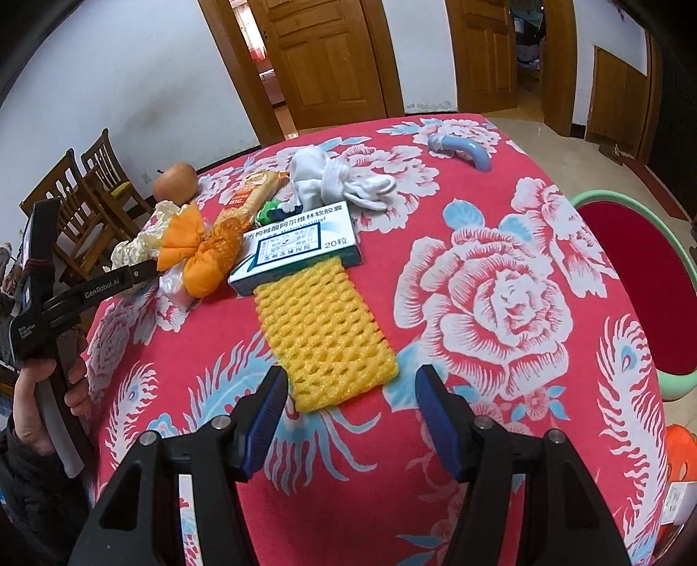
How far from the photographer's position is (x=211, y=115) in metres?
1.29

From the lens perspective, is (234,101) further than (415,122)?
Yes

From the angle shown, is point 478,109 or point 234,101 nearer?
point 234,101

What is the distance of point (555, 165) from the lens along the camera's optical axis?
1038 millimetres

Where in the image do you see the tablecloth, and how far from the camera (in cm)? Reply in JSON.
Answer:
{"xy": [501, 305], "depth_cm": 13.6}

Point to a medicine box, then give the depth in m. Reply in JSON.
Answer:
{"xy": [301, 248], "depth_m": 0.166}

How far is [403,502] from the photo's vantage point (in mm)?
94

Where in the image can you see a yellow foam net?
(323, 335)

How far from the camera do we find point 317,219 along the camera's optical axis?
0.586 ft

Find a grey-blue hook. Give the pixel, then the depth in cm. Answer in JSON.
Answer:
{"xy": [467, 145], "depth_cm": 20.4}

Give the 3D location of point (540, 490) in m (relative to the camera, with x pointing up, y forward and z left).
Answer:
(-0.054, 0.047, -0.055)

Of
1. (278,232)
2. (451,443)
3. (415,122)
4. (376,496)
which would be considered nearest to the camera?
(451,443)

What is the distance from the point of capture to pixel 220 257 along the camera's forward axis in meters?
0.16

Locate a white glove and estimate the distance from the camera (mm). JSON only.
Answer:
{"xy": [336, 183], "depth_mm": 184}

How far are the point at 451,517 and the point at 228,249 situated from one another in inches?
7.82

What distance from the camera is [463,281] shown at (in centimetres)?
15.0

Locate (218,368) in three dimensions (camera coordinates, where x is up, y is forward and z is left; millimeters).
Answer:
(-42, 153, 84)

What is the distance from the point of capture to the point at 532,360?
0.375 feet

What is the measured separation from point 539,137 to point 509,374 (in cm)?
203.8

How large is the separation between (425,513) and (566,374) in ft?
0.33

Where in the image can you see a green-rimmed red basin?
(645, 283)

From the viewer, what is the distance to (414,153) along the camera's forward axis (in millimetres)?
246

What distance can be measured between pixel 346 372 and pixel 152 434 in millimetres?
87
